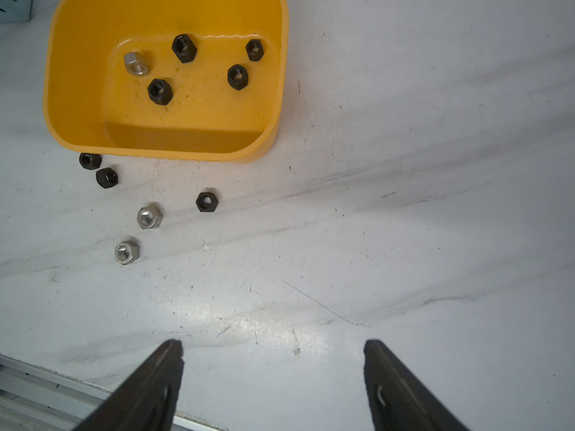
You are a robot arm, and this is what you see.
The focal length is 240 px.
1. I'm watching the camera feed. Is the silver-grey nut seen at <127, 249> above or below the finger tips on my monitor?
Above.
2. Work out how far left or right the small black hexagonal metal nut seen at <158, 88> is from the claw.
Left 14.0 centimeters.
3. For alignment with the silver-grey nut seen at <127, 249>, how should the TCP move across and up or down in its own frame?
Left 17.8 centimeters, down 7.6 centimeters.
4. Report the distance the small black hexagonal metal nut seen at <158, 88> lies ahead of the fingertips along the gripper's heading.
25.8 centimeters.
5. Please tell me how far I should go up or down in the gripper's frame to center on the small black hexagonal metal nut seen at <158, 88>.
Up 8.6 centimeters.
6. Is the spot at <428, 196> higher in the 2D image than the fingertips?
Yes.
